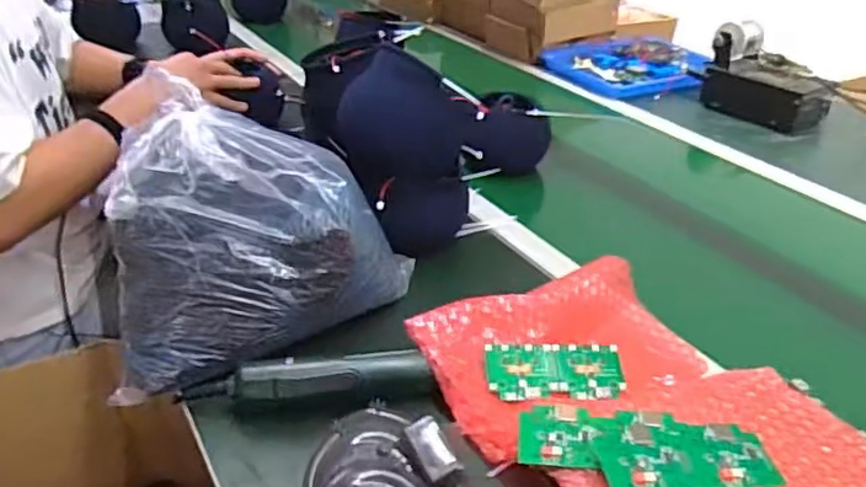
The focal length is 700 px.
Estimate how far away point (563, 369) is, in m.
0.589
